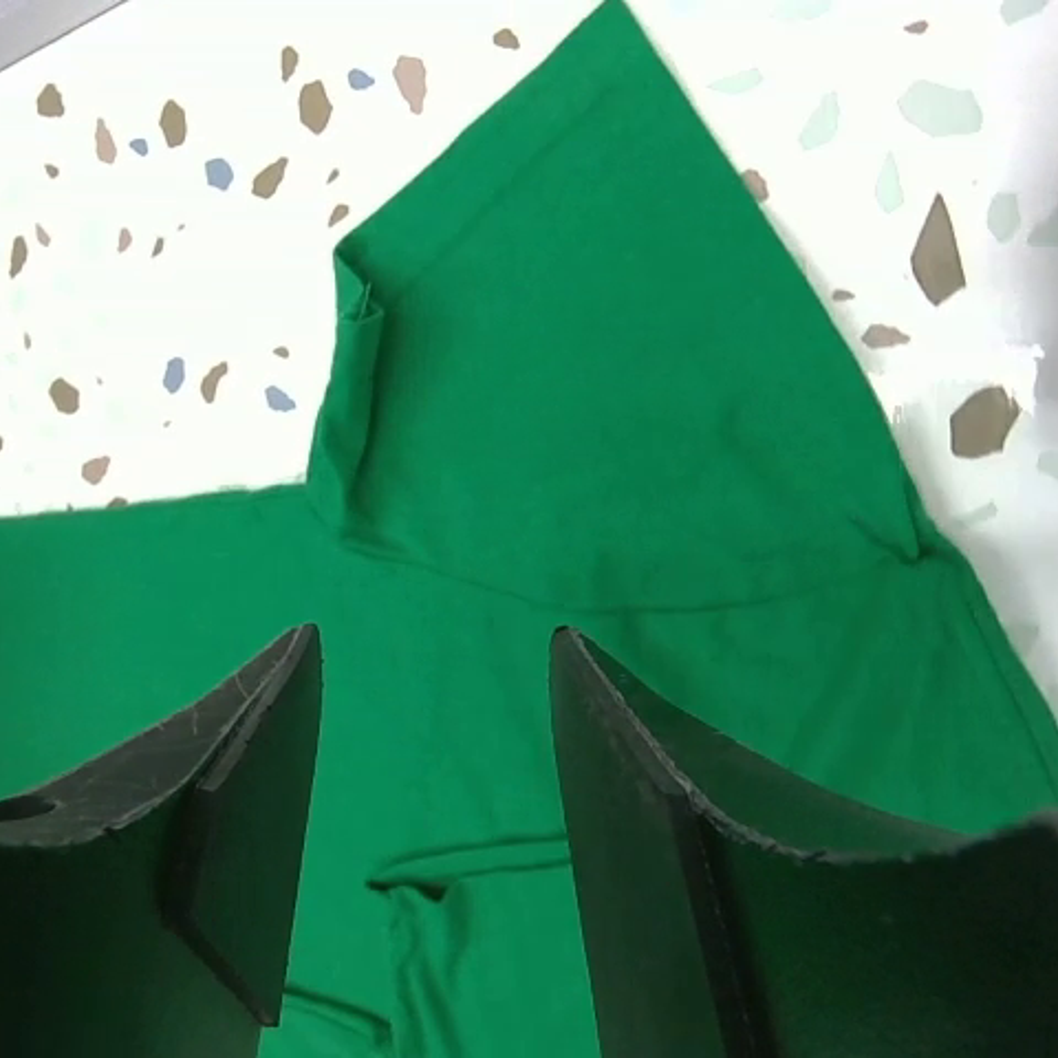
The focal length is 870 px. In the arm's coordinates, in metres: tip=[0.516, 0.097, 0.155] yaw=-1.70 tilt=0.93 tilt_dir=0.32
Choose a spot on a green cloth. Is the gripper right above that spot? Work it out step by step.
Green cloth: at (602, 419)
Spot straight below the gripper: (658, 576)
Offset right in the image: about -0.017 m
Offset up in the image: about 0.049 m
Image right, in the arm's axes = (cos(yaw), sin(yaw)) = (cos(-1.70), sin(-1.70)) = (-0.129, -0.992)
Image up, in the arm's axes = (-sin(yaw), cos(yaw)) = (0.992, -0.129)
Move = offset right * image right + offset up * image up = -0.017 * (-0.129, -0.992) + 0.049 * (0.992, -0.129) = (0.051, 0.011) m
New position = tip + move = (0.516, 0.097) + (0.051, 0.011) = (0.567, 0.108) m
Length of the move = sqrt(0.051^2 + 0.011^2) = 0.052 m
Lined up (within 0.02 m)? 0.052 >= 0.02, so no
